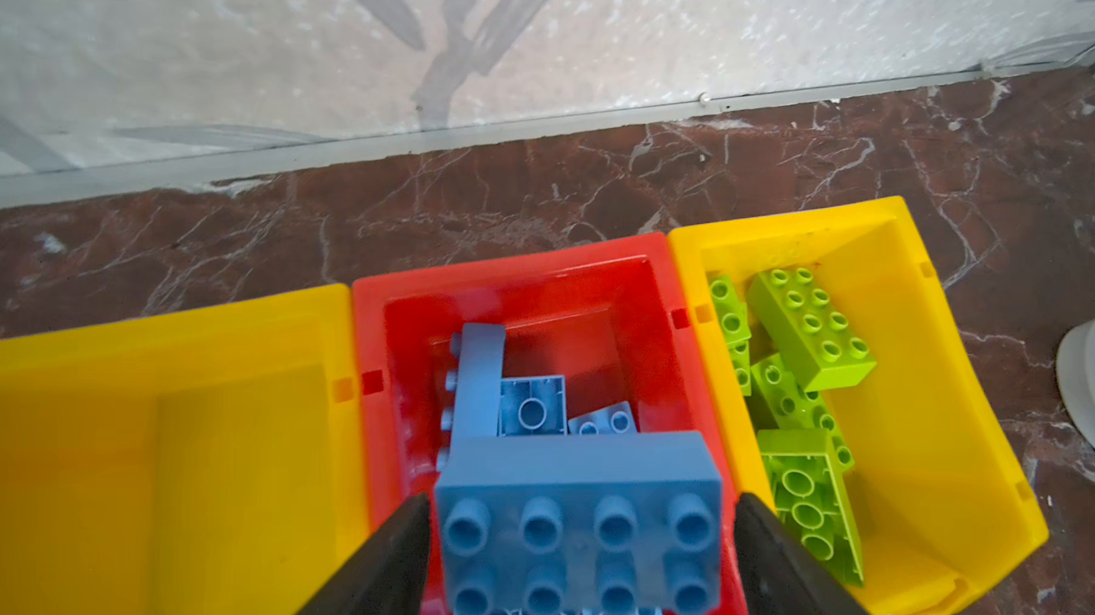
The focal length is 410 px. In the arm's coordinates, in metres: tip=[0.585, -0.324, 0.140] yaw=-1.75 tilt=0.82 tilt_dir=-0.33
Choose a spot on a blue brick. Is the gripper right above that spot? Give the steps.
Blue brick: pixel (576, 528)
Going straight down, the gripper lands at: (581, 516)
Error right in the image ~ -0.003 m
Error up in the image ~ 0.000 m
Image right, in the arm's axes = (cos(yaw), sin(yaw)) = (cos(-1.75), sin(-1.75)) = (-0.178, -0.984)
Image up, in the arm's axes = (-sin(yaw), cos(yaw)) = (0.984, -0.178)
Move = error right * image right + error up * image up = -0.003 * (-0.178, -0.984) + 0.000 * (0.984, -0.178) = (0.001, 0.003) m
Goal = tip + move = (0.585, -0.324) + (0.001, 0.003) = (0.586, -0.321) m
Length of the move = sqrt(0.001**2 + 0.003**2) = 0.003 m
Lined up (within 0.02 m)? 0.003 < 0.02, so yes
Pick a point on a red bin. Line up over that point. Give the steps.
Red bin: pixel (505, 269)
Going straight down, the gripper lands at: (581, 516)
Error right in the image ~ -0.022 m
Error up in the image ~ 0.072 m
Image right, in the arm's axes = (cos(yaw), sin(yaw)) = (cos(-1.75), sin(-1.75)) = (-0.178, -0.984)
Image up, in the arm's axes = (-sin(yaw), cos(yaw)) = (0.984, -0.178)
Move = error right * image right + error up * image up = -0.022 * (-0.178, -0.984) + 0.072 * (0.984, -0.178) = (0.075, 0.009) m
Goal = tip + move = (0.585, -0.324) + (0.075, 0.009) = (0.660, -0.315) m
Length of the move = sqrt(0.075**2 + 0.009**2) = 0.076 m
Lined up before moving (within 0.02 m)? 0.076 >= 0.02, so no
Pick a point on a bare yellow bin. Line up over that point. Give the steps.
Bare yellow bin: pixel (189, 328)
Going straight down, the gripper lands at: (581, 516)
Error right in the image ~ -0.122 m
Error up in the image ~ 0.048 m
Image right, in the arm's axes = (cos(yaw), sin(yaw)) = (cos(-1.75), sin(-1.75)) = (-0.178, -0.984)
Image up, in the arm's axes = (-sin(yaw), cos(yaw)) = (0.984, -0.178)
Move = error right * image right + error up * image up = -0.122 * (-0.178, -0.984) + 0.048 * (0.984, -0.178) = (0.069, 0.112) m
Goal = tip + move = (0.585, -0.324) + (0.069, 0.112) = (0.654, -0.212) m
Length of the move = sqrt(0.069**2 + 0.112**2) = 0.132 m
Lined up before moving (within 0.02 m)? 0.132 >= 0.02, so no
